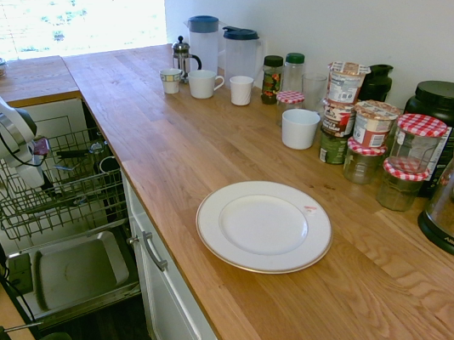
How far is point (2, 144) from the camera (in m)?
0.776
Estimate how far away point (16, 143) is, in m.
0.806
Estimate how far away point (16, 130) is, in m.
0.801
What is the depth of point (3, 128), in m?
0.783
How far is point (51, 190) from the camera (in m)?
1.041
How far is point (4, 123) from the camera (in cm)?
78.9
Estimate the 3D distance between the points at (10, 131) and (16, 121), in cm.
2.8
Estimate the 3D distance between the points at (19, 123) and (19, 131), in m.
0.019
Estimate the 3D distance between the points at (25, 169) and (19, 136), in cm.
12.2
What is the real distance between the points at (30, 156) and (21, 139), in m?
0.086
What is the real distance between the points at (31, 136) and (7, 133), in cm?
6.0
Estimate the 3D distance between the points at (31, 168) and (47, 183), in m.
0.128
